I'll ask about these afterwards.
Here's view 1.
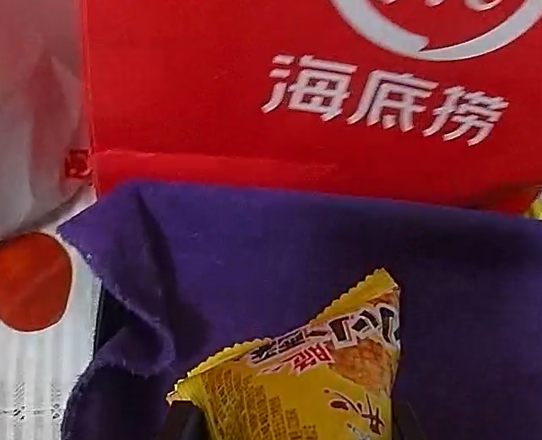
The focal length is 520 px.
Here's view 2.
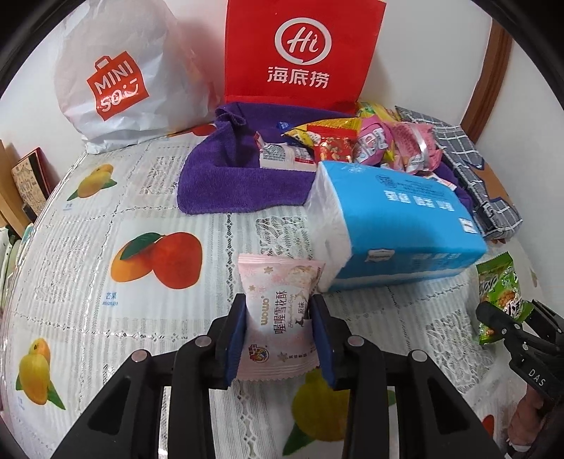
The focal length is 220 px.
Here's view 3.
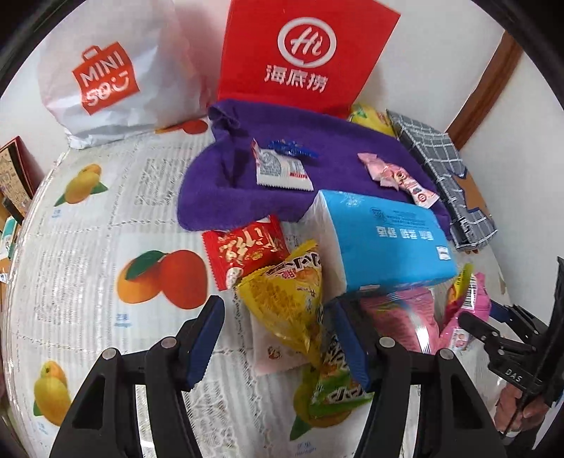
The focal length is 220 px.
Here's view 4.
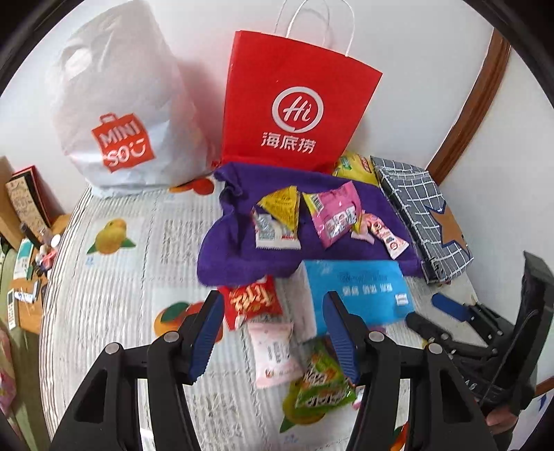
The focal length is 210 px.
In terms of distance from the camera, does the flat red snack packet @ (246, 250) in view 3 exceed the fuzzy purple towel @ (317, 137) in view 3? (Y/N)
N
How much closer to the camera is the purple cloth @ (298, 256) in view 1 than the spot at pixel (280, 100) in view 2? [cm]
6.1 centimetres
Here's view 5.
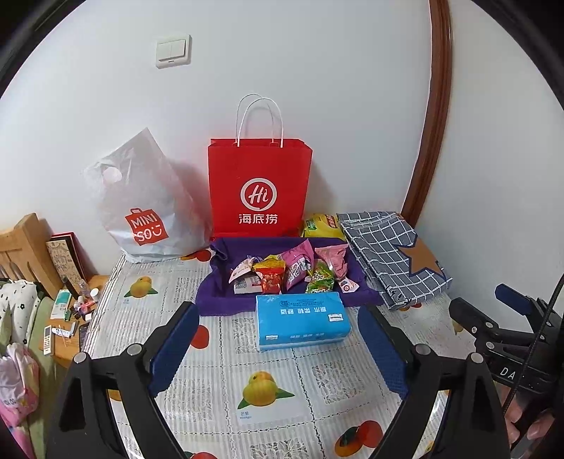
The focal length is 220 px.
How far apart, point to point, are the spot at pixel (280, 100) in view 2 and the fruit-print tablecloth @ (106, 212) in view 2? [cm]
approximately 29.4 centimetres
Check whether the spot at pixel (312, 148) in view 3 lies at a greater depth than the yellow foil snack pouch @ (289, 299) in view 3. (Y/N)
Y
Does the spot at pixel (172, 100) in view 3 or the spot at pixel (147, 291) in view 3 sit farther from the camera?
the spot at pixel (172, 100) in view 3
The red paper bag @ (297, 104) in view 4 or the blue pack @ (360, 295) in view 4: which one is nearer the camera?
the blue pack
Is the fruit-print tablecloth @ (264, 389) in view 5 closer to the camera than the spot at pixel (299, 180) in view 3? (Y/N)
N
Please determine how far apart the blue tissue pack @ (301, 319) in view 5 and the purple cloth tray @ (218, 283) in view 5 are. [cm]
approximately 19.1 centimetres
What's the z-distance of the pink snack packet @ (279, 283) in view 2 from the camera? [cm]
approximately 11.2 centimetres
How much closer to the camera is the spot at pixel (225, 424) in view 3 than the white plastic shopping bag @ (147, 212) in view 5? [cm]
29.6 centimetres
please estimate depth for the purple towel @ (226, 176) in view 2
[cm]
approximately 16.6 centimetres
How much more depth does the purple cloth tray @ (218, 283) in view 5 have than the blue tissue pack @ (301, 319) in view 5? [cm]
approximately 9.4 centimetres
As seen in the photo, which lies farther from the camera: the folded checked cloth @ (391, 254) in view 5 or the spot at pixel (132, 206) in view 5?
the folded checked cloth @ (391, 254) in view 5
